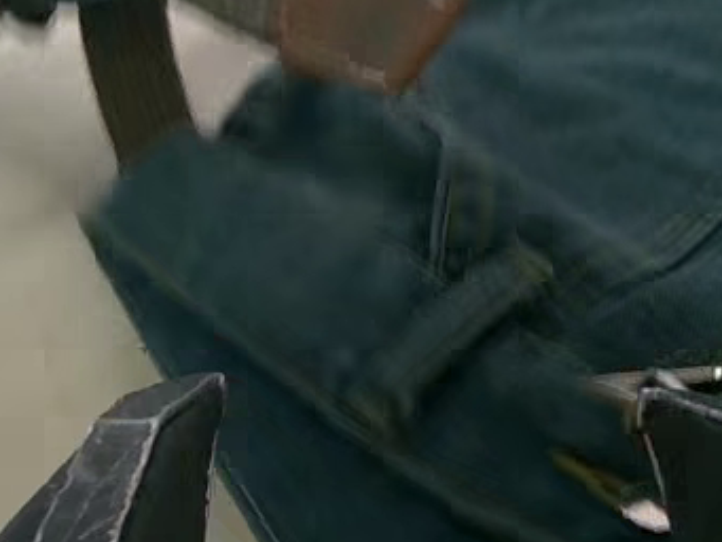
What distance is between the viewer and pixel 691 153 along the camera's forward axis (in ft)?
0.710

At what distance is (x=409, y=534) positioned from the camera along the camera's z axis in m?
0.157

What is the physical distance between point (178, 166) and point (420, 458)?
12.1 cm

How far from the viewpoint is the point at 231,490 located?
17.4 centimetres

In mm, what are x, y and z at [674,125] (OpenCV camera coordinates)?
(86, -40, 227)

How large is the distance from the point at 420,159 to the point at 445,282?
0.161 feet

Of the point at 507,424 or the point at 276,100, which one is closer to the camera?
the point at 507,424

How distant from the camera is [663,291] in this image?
17.9 cm

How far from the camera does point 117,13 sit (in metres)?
0.227

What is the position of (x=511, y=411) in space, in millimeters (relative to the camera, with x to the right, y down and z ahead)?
(30, 28, 165)

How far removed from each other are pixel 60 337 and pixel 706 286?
168 mm

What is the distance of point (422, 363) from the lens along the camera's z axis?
0.175m

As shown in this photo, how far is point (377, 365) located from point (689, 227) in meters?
0.081

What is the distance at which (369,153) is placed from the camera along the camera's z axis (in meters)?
0.238

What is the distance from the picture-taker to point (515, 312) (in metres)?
0.181

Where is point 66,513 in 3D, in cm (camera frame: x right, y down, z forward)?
(-2.4, 2.0, 6.8)

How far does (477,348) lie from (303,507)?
0.049 meters

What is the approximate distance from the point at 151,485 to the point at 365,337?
11.5 centimetres

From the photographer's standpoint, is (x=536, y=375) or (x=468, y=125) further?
(x=468, y=125)

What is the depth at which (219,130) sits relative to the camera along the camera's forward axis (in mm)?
278

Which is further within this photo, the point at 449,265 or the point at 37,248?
the point at 37,248
